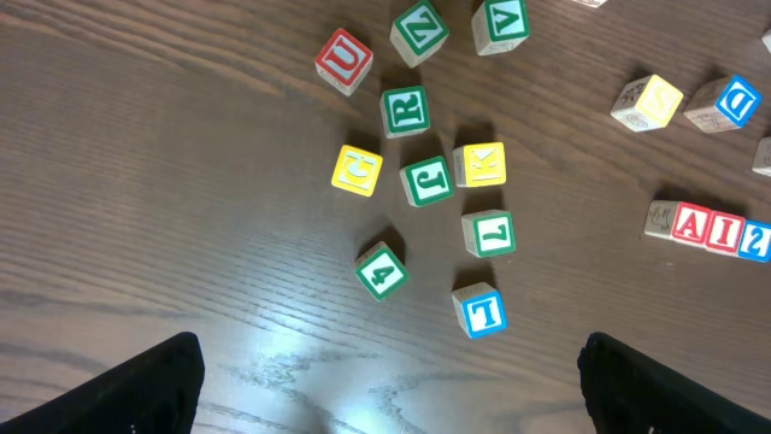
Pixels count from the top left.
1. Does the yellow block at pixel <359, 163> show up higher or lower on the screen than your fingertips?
higher
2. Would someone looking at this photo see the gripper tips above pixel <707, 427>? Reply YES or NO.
YES
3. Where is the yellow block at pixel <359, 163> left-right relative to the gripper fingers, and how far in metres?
0.020 m left
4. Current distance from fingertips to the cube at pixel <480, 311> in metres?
0.212 m
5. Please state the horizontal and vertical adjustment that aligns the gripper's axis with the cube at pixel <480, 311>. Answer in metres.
0.069 m right / 0.119 m down
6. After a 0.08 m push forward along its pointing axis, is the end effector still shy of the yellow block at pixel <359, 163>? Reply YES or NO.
YES
